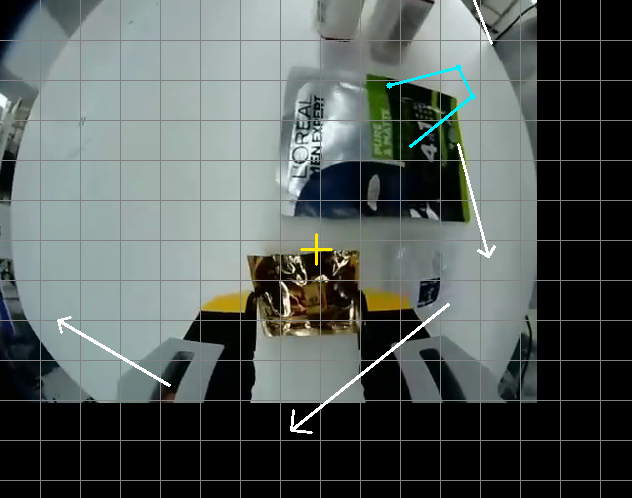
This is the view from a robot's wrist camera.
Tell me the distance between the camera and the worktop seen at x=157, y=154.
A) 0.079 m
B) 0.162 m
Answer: B) 0.162 m
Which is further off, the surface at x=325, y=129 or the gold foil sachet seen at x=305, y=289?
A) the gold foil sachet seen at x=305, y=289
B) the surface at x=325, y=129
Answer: B) the surface at x=325, y=129
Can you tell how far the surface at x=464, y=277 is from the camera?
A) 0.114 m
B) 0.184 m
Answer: A) 0.114 m
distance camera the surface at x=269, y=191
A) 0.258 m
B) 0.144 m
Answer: B) 0.144 m
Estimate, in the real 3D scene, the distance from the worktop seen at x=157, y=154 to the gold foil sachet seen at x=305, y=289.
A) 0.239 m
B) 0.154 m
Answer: B) 0.154 m
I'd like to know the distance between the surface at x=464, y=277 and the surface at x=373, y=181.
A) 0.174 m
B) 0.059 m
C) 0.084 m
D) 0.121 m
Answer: D) 0.121 m
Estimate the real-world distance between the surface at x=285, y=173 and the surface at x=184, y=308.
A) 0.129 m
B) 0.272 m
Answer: A) 0.129 m
